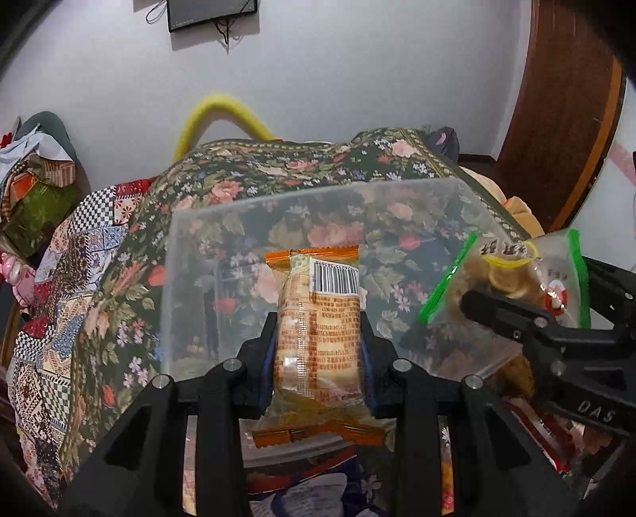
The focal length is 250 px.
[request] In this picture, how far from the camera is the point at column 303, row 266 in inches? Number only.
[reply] 4.6
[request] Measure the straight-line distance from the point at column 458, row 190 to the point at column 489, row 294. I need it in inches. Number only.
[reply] 5.5
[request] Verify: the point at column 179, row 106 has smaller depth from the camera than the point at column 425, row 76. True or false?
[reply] True.
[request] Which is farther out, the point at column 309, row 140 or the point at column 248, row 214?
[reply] point at column 309, row 140
